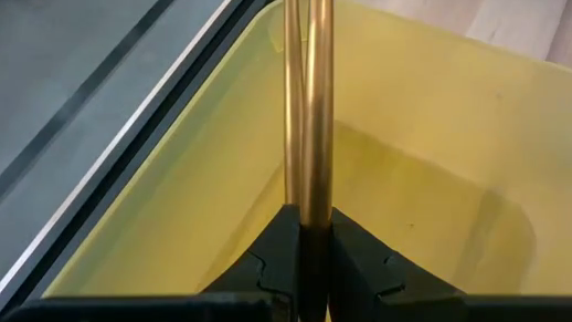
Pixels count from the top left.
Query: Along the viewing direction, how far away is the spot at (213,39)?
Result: around 18.8 centimetres
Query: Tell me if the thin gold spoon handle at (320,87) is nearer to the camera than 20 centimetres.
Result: yes
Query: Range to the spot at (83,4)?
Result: around 157.3 centimetres
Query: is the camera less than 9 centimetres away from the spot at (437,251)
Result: no
